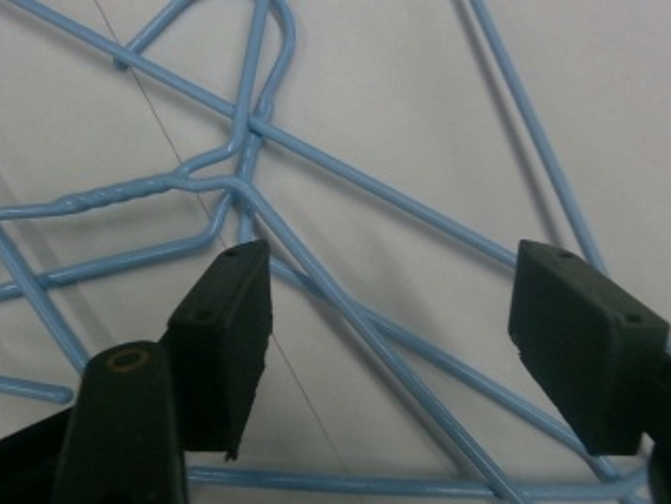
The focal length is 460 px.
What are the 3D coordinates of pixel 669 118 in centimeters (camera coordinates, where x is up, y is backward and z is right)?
(5.0, -16.5, 12.6)

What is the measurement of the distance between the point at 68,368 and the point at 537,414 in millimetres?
145

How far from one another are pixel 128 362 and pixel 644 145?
0.594 ft

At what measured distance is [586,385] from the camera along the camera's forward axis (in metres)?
0.07

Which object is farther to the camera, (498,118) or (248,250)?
(498,118)

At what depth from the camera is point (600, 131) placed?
163 mm

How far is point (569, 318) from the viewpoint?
7.7 cm

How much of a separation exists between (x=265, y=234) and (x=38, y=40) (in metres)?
0.11

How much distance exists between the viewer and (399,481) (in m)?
0.14

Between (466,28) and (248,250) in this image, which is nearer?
(248,250)

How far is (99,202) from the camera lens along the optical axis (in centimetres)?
14.9

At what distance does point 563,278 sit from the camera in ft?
0.26

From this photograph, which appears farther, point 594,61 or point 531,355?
point 594,61

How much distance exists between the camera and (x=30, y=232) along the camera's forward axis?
0.484ft

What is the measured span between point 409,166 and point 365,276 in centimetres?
4.1

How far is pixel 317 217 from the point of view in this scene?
152 millimetres

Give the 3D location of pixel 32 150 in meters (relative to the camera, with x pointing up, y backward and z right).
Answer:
(0.034, -0.153, -0.100)

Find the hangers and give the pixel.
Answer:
[254,127]
